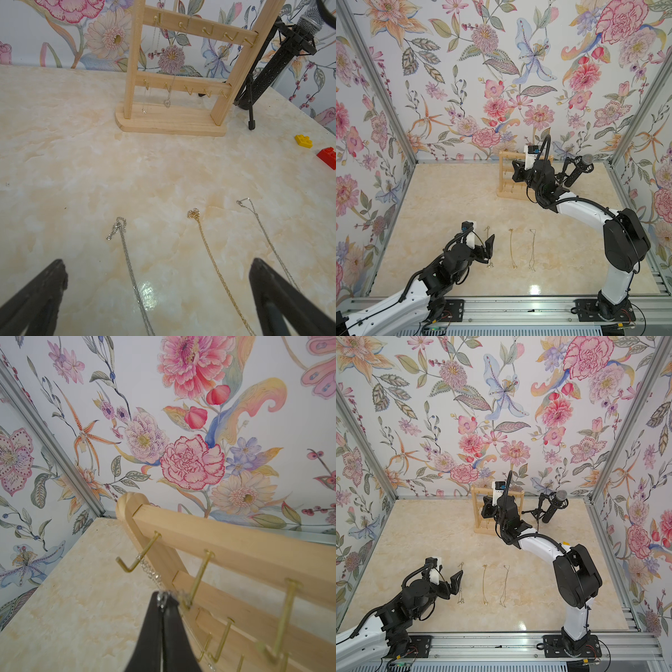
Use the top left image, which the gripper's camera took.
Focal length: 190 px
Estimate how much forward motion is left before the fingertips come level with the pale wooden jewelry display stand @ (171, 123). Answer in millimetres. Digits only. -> 324
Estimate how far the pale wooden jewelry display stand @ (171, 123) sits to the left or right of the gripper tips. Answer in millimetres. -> right: 27
